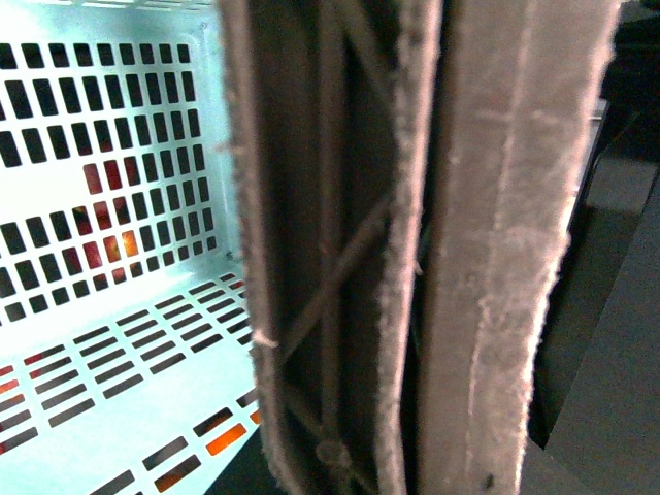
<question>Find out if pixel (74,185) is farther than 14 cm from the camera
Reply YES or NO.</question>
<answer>YES</answer>
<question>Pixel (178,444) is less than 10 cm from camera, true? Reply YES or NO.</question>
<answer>NO</answer>
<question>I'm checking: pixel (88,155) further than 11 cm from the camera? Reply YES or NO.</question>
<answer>YES</answer>
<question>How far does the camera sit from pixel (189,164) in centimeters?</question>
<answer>32.3 cm</answer>
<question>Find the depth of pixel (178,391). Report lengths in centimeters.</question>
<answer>25.6 cm</answer>
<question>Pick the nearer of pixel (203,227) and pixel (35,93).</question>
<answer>Pixel (35,93)</answer>
